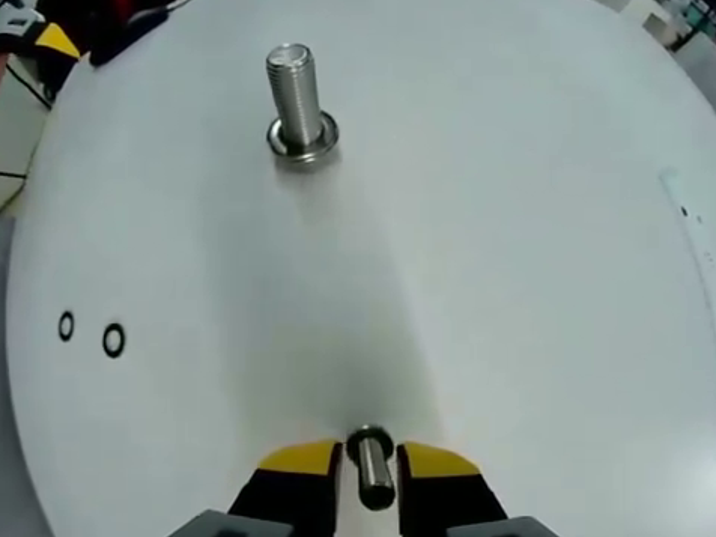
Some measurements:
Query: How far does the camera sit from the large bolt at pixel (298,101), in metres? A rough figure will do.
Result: 0.12
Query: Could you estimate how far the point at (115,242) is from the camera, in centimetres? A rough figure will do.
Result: 15
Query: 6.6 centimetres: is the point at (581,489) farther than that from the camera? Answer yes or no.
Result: yes
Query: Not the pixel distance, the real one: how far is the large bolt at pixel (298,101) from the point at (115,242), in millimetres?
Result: 134
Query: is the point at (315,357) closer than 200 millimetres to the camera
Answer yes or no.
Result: yes
